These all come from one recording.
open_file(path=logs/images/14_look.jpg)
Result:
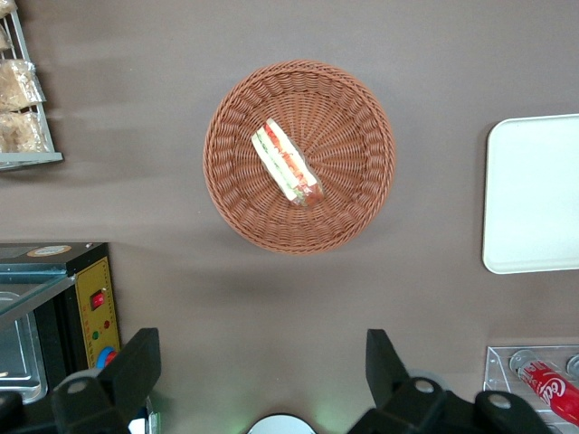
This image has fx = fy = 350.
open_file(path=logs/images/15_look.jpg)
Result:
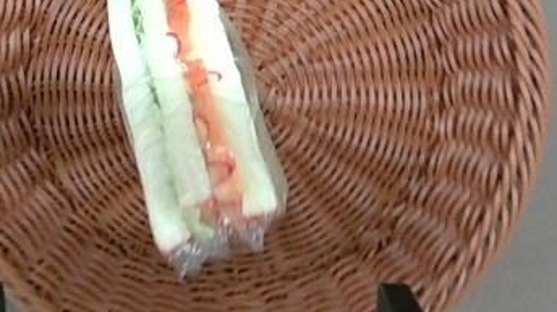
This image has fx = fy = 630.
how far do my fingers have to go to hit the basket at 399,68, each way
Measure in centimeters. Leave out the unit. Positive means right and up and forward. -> (+9.5, +3.7, +17.4)
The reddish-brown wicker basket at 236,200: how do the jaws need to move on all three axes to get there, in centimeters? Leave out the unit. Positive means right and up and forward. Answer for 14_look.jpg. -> (-7.7, +1.8, +42.8)
